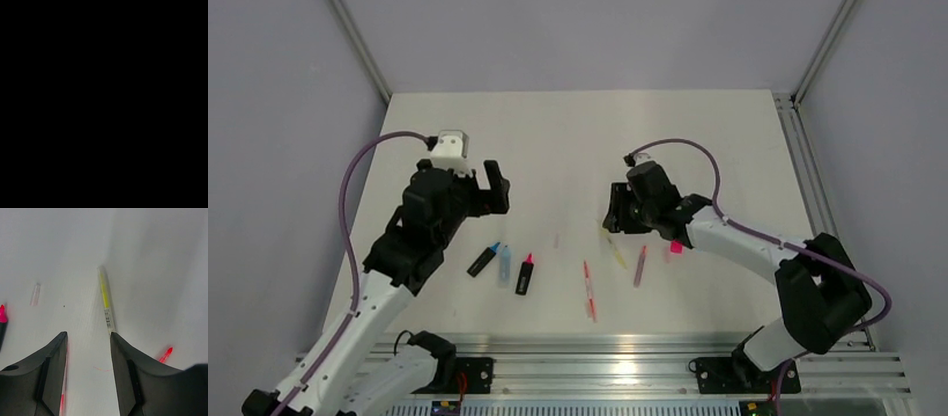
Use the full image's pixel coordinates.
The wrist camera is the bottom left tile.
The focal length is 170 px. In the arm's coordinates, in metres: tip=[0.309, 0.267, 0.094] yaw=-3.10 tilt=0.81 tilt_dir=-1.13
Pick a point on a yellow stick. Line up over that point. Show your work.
Yellow stick: pixel (105, 300)
Where the gripper would land: (112, 321)
Gap right in the picture: about -0.010 m
Gap up in the picture: about 0.025 m
Picture right, in the arm's axes = (cos(yaw), sin(yaw)) = (cos(-3.10), sin(-3.10)) = (-0.999, -0.042)
Picture up, in the arm's axes = (-sin(yaw), cos(yaw)) = (0.042, -0.999)
Move = gap right * picture right + gap up * picture up = -0.010 * (-0.999, -0.042) + 0.025 * (0.042, -0.999) = (0.011, -0.025) m
Target = tip + move = (0.309, 0.267) + (0.011, -0.025) = (0.320, 0.242) m
Distance to move = sqrt(0.011^2 + (-0.025)^2) = 0.027 m
Lined up to begin with (within 0.02 m)? 0.027 >= 0.02, so no
